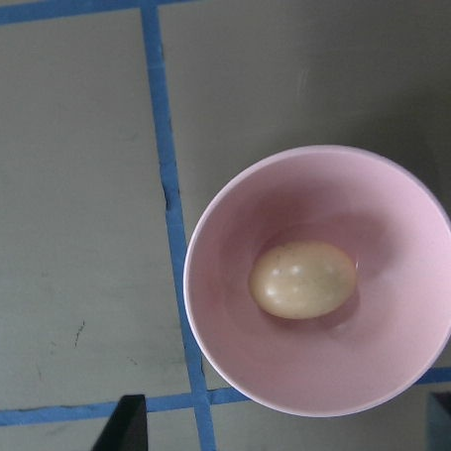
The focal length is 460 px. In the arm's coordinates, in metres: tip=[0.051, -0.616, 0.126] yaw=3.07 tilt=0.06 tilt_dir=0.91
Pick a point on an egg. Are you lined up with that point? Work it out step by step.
Egg: at (300, 280)
Going straight down, the gripper lands at: (275, 319)
Offset right in the picture: about 0.013 m
Offset up in the picture: about 0.023 m
Picture right, in the arm's axes = (cos(yaw), sin(yaw)) = (cos(3.07), sin(3.07)) = (-0.997, 0.072)
Picture up, in the arm's axes = (-sin(yaw), cos(yaw)) = (-0.072, -0.997)
Move = offset right * picture right + offset up * picture up = 0.013 * (-0.997, 0.072) + 0.023 * (-0.072, -0.997) = (-0.015, -0.022) m
New position = tip + move = (0.051, -0.616) + (-0.015, -0.022) = (0.036, -0.638) m
Distance to move = sqrt((-0.015)^2 + (-0.022)^2) = 0.027 m
Lined up (within 0.02 m)? 0.027 >= 0.02, so no
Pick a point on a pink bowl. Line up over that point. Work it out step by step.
Pink bowl: at (336, 364)
Going straight down, the gripper lands at: (275, 319)
Offset right in the picture: about 0.034 m
Offset up in the picture: about -0.028 m
Picture right, in the arm's axes = (cos(yaw), sin(yaw)) = (cos(3.07), sin(3.07)) = (-0.997, 0.072)
Picture up, in the arm's axes = (-sin(yaw), cos(yaw)) = (-0.072, -0.997)
Move = offset right * picture right + offset up * picture up = 0.034 * (-0.997, 0.072) + (-0.028) * (-0.072, -0.997) = (-0.032, 0.030) m
New position = tip + move = (0.051, -0.616) + (-0.032, 0.030) = (0.019, -0.586) m
Distance to move = sqrt((-0.032)^2 + 0.030^2) = 0.044 m
Lined up already (within 0.02 m)? 0.044 >= 0.02, so no
